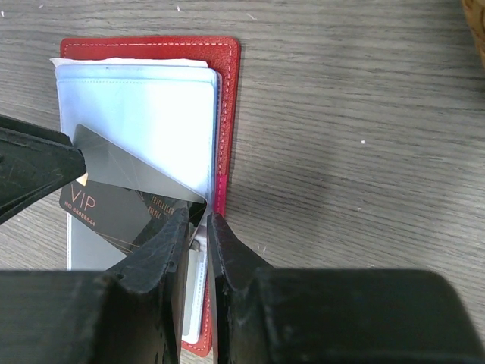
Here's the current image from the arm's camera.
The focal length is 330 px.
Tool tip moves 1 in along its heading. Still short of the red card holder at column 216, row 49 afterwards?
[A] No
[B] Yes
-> B
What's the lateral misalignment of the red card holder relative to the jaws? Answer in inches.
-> Right 0.3 in.
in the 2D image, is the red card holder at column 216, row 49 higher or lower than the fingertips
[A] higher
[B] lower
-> A
